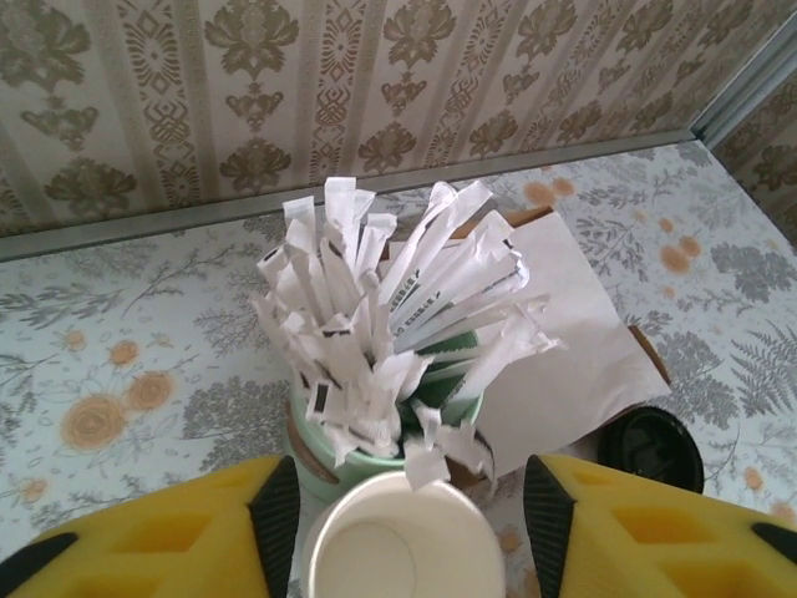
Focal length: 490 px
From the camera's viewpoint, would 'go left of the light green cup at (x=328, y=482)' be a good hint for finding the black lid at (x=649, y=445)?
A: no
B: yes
A: no
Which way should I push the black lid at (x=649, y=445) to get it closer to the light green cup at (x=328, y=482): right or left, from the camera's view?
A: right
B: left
B: left
